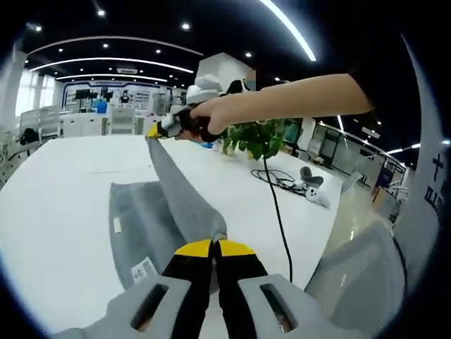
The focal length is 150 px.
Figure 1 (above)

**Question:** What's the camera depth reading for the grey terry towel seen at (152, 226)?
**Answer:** Roughly 10.6 inches.

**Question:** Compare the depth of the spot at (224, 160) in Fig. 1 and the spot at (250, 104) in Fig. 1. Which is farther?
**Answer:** The spot at (224, 160) in Fig. 1, it's more distant.

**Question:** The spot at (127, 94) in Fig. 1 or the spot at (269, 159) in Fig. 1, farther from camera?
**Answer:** The spot at (127, 94) in Fig. 1 is more distant.

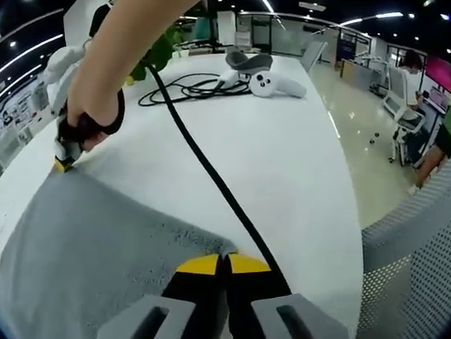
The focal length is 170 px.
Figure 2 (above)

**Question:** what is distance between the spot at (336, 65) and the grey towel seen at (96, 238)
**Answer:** Best guess: 269.3 inches.

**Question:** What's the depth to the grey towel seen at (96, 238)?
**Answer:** It's about 5.1 inches away.

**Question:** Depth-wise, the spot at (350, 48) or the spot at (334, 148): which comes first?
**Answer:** The spot at (334, 148) is the nearer one.

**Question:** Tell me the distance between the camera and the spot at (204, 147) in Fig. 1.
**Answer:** Around 40.3 inches.

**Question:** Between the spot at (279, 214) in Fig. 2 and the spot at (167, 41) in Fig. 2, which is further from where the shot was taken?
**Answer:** The spot at (167, 41) in Fig. 2, I'd say.

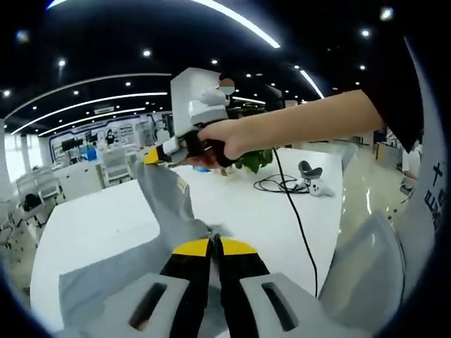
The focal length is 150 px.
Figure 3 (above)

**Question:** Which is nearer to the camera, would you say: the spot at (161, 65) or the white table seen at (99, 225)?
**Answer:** The white table seen at (99, 225) is closer to the camera.

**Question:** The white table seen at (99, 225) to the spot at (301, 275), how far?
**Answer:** Roughly 29.0 inches in a straight line.

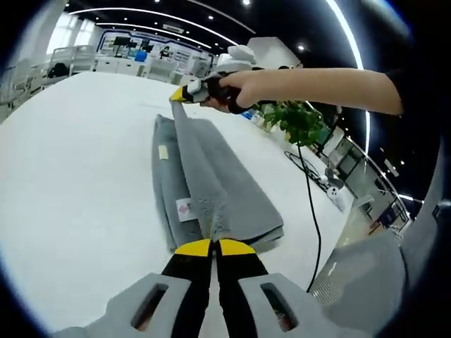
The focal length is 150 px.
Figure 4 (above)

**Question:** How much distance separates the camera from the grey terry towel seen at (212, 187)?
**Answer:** The camera is 6.1 inches from the grey terry towel seen at (212, 187).

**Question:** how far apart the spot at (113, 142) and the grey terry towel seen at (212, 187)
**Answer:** About 7.7 inches, straight-line.

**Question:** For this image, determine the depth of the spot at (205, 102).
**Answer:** Its depth is about 11.0 inches.

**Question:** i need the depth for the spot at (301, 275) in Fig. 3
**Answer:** About 10.0 inches from the camera.

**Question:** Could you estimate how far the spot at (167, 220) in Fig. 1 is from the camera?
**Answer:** The camera is 11.8 inches from the spot at (167, 220) in Fig. 1.

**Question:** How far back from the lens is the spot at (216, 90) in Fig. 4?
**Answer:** It's roughly 10.0 inches from the lens.

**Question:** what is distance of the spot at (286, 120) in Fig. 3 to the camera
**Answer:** Looks like 7.0 inches.

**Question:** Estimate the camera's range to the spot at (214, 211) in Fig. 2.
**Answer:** Estimated at 6.2 inches.

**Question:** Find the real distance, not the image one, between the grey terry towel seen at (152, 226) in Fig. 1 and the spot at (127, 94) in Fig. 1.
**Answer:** Roughly 259.8 inches in a straight line.

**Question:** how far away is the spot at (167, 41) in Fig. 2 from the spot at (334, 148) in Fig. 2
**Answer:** roughly 19.3 inches

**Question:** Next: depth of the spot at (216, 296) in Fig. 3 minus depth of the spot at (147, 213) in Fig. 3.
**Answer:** -13.3 inches, approximately.

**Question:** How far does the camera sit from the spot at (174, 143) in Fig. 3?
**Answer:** It's 9.3 inches away.

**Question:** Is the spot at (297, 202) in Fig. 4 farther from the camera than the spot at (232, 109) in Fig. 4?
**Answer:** Yes.

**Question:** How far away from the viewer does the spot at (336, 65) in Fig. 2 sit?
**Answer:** The spot at (336, 65) in Fig. 2 sits about 170.3 inches away.

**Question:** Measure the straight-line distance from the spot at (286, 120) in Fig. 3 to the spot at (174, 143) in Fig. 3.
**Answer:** Estimated: 6.9 inches.

